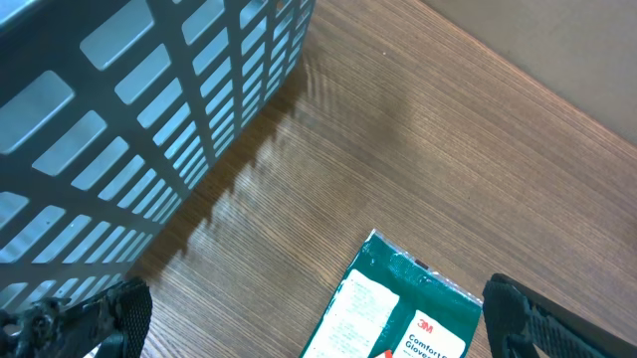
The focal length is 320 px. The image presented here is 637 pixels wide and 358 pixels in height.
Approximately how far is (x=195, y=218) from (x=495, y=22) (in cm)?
43.2

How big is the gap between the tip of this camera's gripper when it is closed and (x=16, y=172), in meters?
0.101

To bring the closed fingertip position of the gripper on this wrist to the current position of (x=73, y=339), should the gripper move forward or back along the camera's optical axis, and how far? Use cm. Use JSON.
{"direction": "back", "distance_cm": 3.0}

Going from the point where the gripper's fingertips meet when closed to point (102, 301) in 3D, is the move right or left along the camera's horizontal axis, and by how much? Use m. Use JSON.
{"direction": "left", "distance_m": 0.051}

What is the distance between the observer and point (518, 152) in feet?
1.283

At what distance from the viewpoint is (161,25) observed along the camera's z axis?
0.120 m

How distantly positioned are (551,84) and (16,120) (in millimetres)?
530

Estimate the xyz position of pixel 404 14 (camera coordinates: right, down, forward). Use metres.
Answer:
(0.114, -0.225, 0.436)

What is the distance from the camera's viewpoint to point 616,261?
364mm

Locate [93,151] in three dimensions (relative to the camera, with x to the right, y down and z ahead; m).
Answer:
(-0.090, -0.011, 0.127)

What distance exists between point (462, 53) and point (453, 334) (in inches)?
13.59

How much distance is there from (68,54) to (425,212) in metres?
0.328

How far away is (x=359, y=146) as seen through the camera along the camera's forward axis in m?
0.365

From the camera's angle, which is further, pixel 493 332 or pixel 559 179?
pixel 559 179

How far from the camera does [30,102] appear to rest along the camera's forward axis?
9.1 centimetres

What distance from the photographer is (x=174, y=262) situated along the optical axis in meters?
0.303

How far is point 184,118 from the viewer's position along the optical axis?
0.182 m

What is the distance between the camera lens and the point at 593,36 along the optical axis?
1.168ft

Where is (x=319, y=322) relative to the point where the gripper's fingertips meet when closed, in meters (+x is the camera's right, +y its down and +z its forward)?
(0.001, 0.097, 0.200)

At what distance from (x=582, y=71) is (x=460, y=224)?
0.250 m

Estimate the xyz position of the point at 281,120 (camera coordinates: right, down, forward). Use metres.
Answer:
(-0.044, -0.066, 0.363)

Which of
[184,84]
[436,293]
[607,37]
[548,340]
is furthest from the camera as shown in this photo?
[607,37]

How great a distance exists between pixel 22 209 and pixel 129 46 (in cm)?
6.8

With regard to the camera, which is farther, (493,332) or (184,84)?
(184,84)

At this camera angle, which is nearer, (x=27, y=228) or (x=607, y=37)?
(x=27, y=228)

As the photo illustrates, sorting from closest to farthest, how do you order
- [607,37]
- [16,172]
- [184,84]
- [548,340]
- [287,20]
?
1. [548,340]
2. [16,172]
3. [184,84]
4. [287,20]
5. [607,37]

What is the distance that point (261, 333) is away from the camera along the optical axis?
0.967 feet
